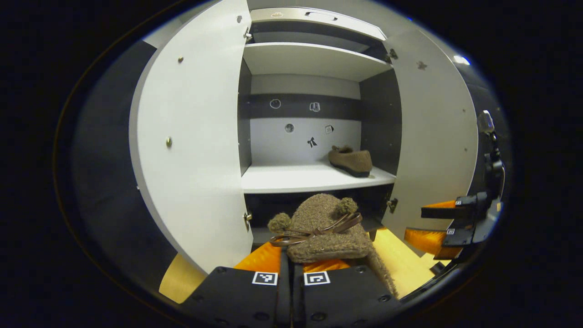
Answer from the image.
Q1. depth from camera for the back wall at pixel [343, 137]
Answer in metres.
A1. 0.603 metres

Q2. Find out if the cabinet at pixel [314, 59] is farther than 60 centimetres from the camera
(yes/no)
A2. no

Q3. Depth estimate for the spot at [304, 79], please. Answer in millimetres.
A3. 511 millimetres

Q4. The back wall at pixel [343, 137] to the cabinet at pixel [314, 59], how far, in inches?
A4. 15.5 inches

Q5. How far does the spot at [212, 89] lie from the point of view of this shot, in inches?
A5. 6.2 inches

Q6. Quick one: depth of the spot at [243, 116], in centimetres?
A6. 43.0 centimetres

